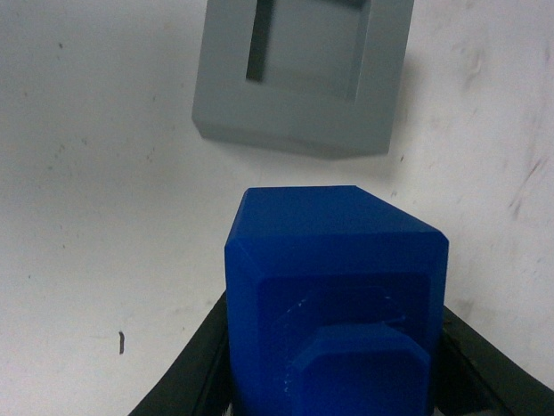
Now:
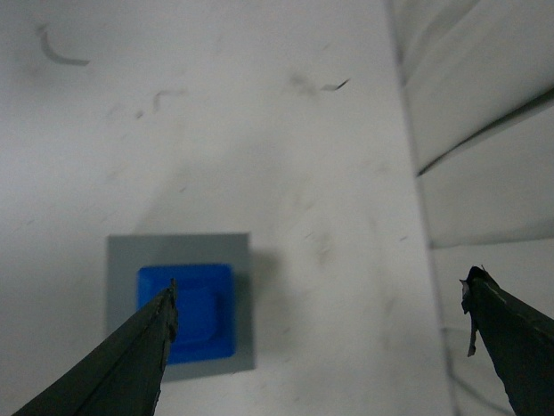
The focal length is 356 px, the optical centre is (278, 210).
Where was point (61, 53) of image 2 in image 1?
out of view
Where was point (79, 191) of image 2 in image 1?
out of view
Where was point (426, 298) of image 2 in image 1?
out of view
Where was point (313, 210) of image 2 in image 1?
[475, 13]
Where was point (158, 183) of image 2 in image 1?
out of view
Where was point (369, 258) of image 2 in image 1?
[528, 100]
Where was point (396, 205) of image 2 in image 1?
out of view
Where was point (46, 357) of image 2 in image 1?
[127, 103]
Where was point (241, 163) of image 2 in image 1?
out of view
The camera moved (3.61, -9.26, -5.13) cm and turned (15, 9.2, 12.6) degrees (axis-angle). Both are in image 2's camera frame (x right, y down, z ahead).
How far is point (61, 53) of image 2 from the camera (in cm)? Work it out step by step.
Match in image 1: out of view, so can't triangulate
Estimated depth ≈ 30.9 cm
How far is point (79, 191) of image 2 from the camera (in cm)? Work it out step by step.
Match in image 1: out of view, so can't triangulate
Estimated depth ≈ 28.8 cm
